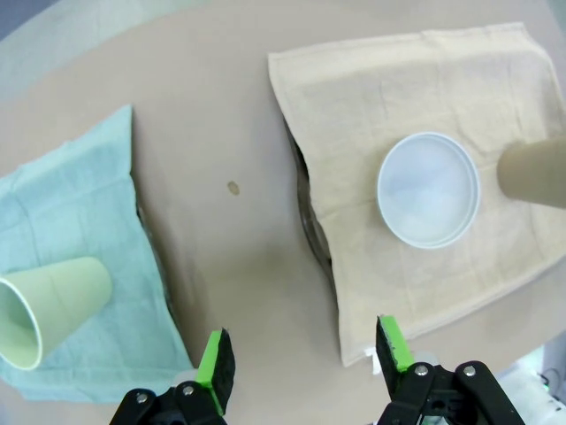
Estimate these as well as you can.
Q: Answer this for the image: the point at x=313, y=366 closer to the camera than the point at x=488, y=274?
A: no
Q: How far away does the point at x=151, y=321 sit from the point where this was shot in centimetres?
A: 32.4 cm
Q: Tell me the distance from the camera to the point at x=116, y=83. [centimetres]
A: 32.0 cm
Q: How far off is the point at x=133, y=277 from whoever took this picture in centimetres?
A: 32.4 cm
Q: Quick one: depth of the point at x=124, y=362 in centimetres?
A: 32.7 cm
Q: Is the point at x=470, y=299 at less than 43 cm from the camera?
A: yes
